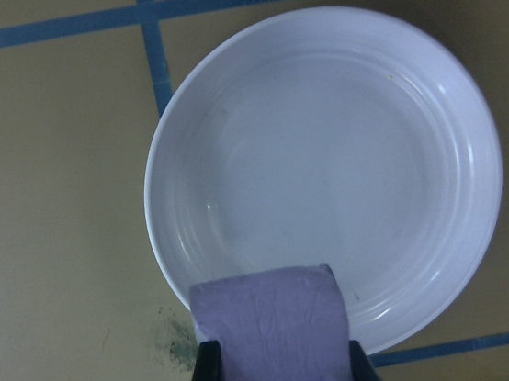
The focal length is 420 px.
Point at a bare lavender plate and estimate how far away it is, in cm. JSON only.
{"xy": [335, 168], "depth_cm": 25.4}
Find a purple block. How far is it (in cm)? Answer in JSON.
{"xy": [273, 337], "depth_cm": 13.7}
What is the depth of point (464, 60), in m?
0.245
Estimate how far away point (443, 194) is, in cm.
25.5
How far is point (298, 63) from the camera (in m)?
0.236
